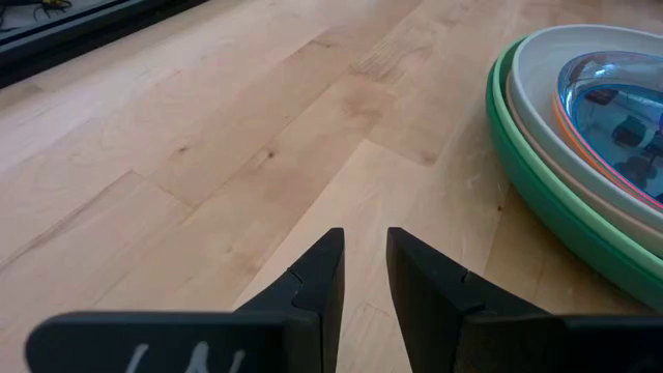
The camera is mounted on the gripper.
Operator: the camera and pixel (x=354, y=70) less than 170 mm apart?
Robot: no
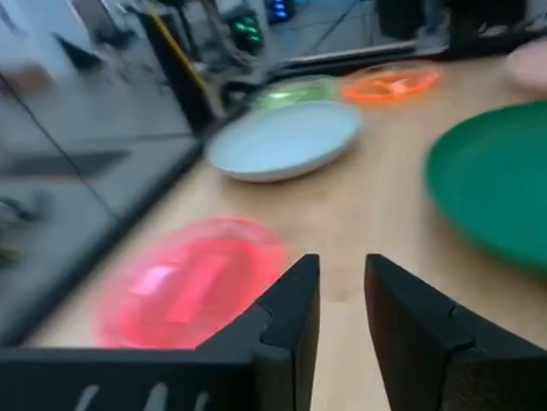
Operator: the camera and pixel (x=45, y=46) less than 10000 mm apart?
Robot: yes
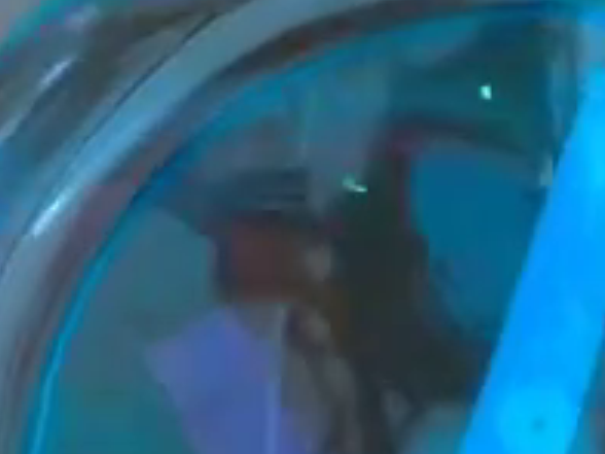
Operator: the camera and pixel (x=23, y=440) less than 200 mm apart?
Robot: yes
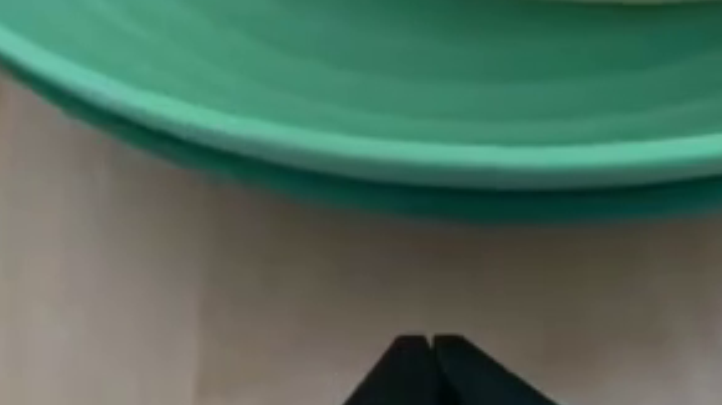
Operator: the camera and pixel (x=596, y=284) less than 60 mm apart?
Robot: no
